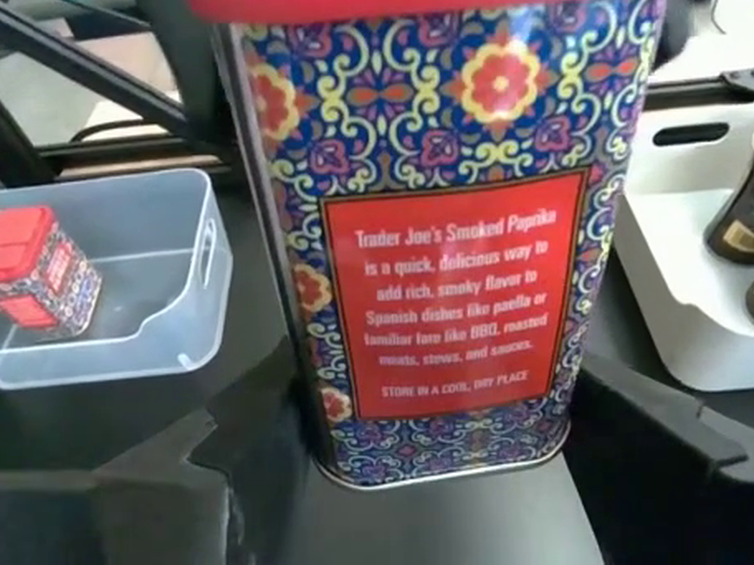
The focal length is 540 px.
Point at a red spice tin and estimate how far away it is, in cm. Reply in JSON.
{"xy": [25, 266], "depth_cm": 36.7}
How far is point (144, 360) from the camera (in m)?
0.388
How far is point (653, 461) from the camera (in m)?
0.071
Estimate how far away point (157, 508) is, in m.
0.046
